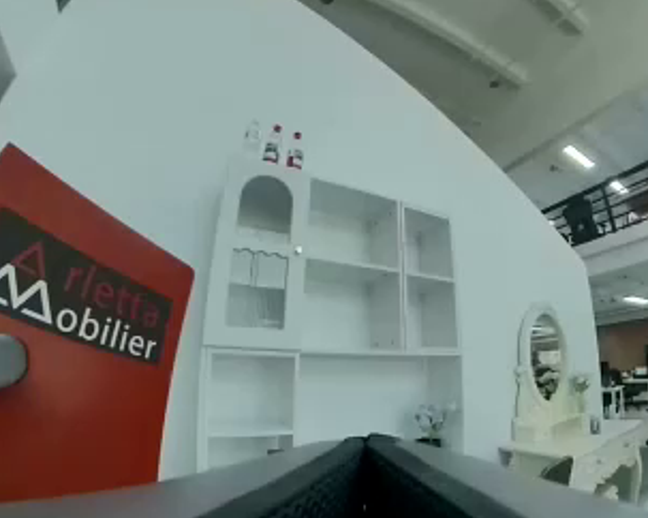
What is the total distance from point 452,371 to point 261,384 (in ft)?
2.55

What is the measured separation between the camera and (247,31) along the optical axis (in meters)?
1.60

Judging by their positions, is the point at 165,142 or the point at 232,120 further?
the point at 232,120

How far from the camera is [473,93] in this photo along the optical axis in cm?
538.8

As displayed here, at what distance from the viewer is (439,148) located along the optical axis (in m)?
1.93

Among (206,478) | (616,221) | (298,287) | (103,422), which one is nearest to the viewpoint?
(206,478)

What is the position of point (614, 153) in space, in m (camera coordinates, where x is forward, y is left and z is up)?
(4.685, -5.616, 2.199)

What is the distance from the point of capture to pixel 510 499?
0.187 feet

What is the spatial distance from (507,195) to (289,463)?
2490 mm

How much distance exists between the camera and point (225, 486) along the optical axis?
72 millimetres

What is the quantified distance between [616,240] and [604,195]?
0.94 meters

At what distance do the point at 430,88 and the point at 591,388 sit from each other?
523.8 centimetres

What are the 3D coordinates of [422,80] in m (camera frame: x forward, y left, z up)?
(5.036, -1.623, 3.127)

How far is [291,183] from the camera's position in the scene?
1.16 metres

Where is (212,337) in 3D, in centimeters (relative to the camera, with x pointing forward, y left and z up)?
(91.3, 32.6, -22.3)

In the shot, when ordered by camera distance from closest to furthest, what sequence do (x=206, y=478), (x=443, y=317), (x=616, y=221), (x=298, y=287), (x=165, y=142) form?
(x=206, y=478)
(x=298, y=287)
(x=165, y=142)
(x=443, y=317)
(x=616, y=221)

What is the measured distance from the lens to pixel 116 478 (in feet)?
0.59

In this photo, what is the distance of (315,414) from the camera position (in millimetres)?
1186

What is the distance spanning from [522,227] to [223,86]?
211.0 cm

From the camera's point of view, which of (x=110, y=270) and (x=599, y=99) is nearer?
(x=110, y=270)

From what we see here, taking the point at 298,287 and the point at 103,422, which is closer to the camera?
the point at 103,422

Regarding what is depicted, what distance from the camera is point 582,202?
445.6cm

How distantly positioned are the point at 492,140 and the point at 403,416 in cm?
625.7
